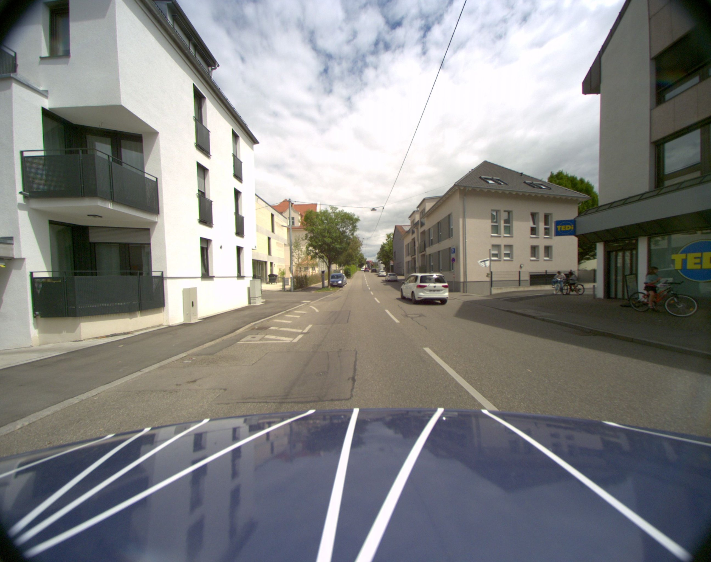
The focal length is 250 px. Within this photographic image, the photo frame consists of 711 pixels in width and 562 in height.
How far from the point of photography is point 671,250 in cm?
866

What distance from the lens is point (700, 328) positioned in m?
6.41

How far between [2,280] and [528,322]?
1500 cm

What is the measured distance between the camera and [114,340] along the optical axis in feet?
22.0

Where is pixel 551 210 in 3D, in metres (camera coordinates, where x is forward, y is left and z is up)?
(22.23, -17.31, 6.54)

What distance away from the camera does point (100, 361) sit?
5.19 meters

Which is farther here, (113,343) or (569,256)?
(569,256)

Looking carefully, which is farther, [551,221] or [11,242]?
[551,221]

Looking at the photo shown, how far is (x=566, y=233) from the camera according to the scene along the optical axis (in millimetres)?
11224

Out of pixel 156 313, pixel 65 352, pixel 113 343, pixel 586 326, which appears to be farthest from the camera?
pixel 156 313

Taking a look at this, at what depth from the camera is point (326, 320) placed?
10.0m

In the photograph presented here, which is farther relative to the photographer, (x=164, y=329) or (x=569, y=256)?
(x=569, y=256)

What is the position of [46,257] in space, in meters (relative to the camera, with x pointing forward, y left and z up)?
(6.55, 8.14, 0.68)

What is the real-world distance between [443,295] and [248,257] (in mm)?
10564

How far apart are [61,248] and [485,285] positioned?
2320 cm

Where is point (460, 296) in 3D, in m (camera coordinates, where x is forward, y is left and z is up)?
(17.83, -7.41, -0.89)

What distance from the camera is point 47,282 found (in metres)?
6.56

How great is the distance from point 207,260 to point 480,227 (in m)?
19.2

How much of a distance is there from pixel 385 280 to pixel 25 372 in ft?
136

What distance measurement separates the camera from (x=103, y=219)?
6934 mm

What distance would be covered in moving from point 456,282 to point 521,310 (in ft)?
32.7

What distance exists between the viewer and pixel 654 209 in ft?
26.8

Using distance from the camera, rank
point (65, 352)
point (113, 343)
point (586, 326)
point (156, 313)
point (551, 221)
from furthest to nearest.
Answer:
point (551, 221) → point (156, 313) → point (586, 326) → point (113, 343) → point (65, 352)
